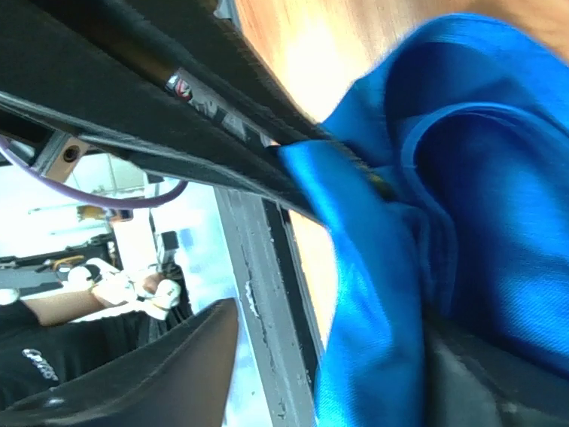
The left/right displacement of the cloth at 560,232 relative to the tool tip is 0.047 m to the right.
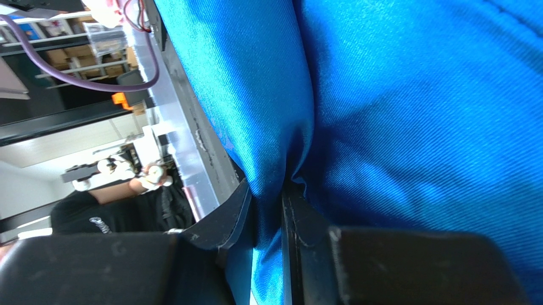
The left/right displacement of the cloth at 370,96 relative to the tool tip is 0.032 m to the right.
